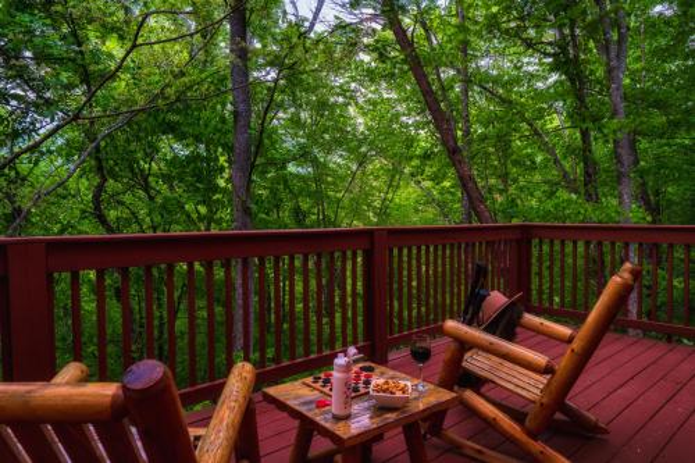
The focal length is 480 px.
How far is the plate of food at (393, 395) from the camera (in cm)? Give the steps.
Opposite edges: (369, 393), (412, 393)
True size across the line of sight ~ 15.6 cm
Size in pixels = 412 - 369 = 43 px
Distance = focal length * true size / size in pixels = 480 * 15.6 / 43 = 174.1 cm
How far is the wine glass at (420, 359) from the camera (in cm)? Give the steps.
Opposite edges: (420, 335), (420, 392)
True size across the line of sight ~ 24.7 cm
Size in pixels = 392 - 335 = 57 px
Distance = focal length * true size / size in pixels = 480 * 24.7 / 57 = 208.0 cm
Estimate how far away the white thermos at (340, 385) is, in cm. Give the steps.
Opposite edges: (341, 352), (340, 418)
True size across the line of sight ~ 22.7 cm
Size in pixels = sqrt((341 - 340)**2 + (418 - 352)**2) = 66 px
Distance = focal length * true size / size in pixels = 480 * 22.7 / 66 = 165.1 cm
